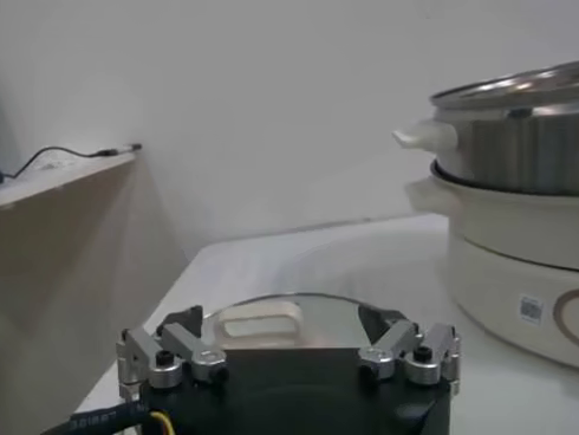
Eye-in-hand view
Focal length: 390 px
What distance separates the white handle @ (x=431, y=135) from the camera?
Roughly 339 mm.
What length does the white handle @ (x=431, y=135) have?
Roughly 57 mm.
